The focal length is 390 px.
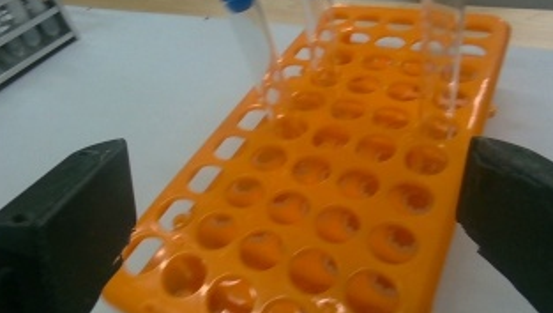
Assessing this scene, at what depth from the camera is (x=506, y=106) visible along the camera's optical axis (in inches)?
9.96

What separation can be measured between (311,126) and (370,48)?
0.252 feet

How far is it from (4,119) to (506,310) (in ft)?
1.332

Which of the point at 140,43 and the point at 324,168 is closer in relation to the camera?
the point at 324,168

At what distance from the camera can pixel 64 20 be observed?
1.381 feet

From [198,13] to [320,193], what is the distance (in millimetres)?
387

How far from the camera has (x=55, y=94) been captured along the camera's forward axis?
0.362 metres

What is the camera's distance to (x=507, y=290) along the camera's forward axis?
17.5cm

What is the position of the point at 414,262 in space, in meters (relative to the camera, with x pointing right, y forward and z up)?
(0.049, 0.138, -0.038)

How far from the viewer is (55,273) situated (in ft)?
0.212

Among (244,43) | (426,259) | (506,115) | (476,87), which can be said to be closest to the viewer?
(426,259)

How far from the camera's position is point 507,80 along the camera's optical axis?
0.885ft

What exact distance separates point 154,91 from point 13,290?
0.293 meters

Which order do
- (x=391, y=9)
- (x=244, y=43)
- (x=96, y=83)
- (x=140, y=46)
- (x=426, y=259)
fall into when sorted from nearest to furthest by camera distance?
1. (x=426, y=259)
2. (x=244, y=43)
3. (x=391, y=9)
4. (x=96, y=83)
5. (x=140, y=46)

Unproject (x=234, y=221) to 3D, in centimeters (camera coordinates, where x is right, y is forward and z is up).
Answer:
(-1.8, 16.4, -2.8)

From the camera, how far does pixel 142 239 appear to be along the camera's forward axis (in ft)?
0.552

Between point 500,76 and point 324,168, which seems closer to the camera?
point 324,168

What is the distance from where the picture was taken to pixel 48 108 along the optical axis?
34.6 cm

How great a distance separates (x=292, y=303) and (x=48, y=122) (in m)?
0.295

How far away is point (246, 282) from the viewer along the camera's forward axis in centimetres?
14.4

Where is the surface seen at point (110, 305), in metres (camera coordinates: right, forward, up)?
(-0.067, 0.153, -0.060)

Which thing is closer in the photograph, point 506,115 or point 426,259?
point 426,259
